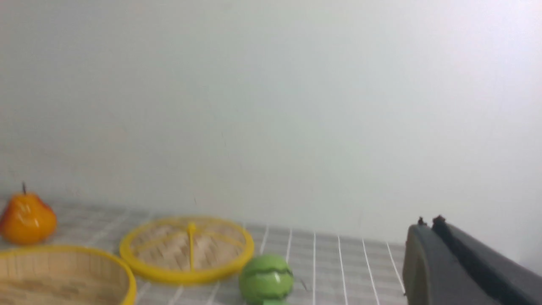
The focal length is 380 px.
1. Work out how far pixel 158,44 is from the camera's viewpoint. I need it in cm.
65.3
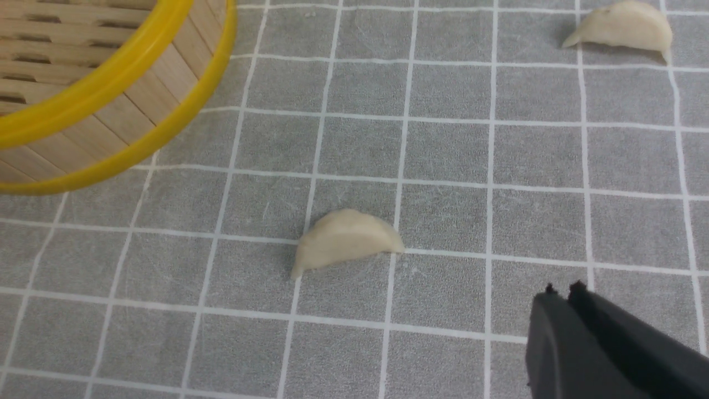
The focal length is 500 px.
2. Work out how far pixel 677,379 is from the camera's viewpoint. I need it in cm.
8.0
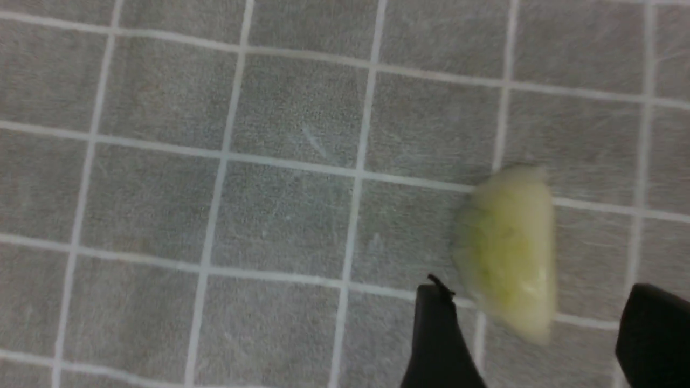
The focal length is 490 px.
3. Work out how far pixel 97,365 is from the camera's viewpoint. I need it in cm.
16.5
